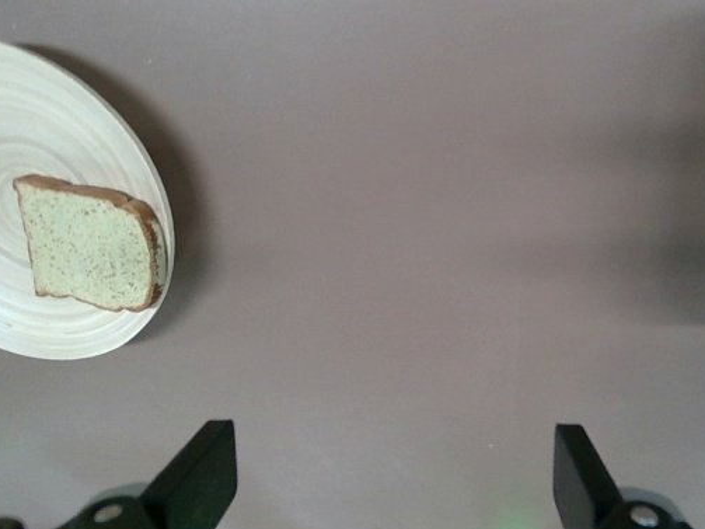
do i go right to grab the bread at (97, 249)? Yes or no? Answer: No
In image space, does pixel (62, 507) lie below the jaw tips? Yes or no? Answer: Yes
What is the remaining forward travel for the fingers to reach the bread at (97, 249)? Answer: 12.5 inches
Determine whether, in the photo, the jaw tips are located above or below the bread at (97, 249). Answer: Below
